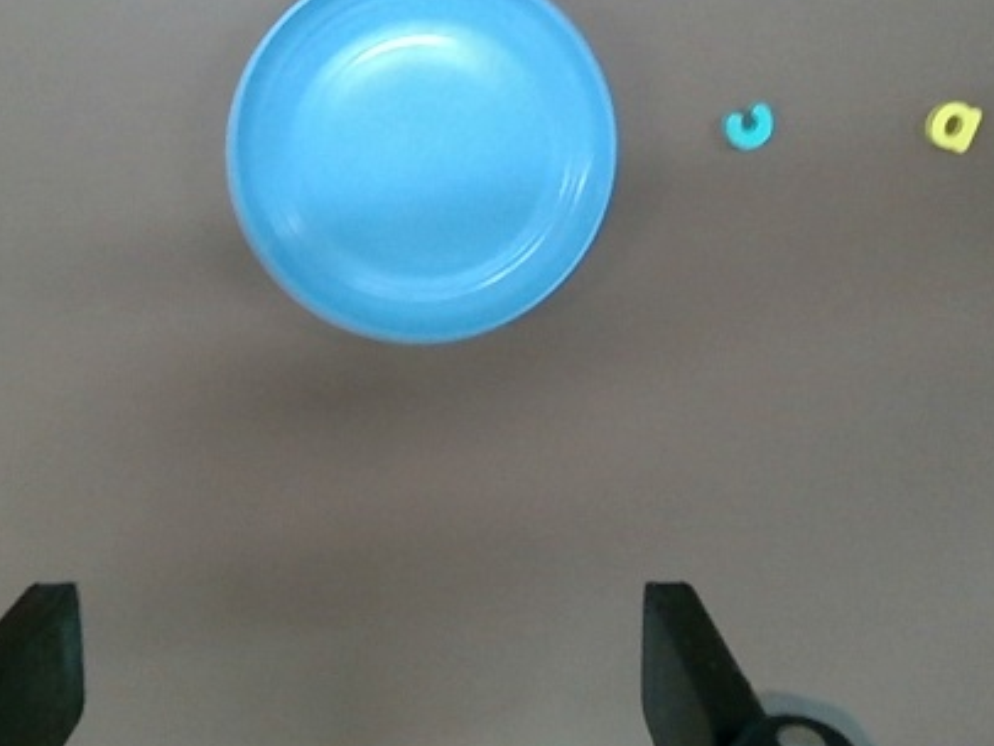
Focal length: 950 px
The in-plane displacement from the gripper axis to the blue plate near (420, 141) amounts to 0.8 centimetres right and 8.6 centimetres up.
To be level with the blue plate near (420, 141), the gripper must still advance 34.4 centimetres.
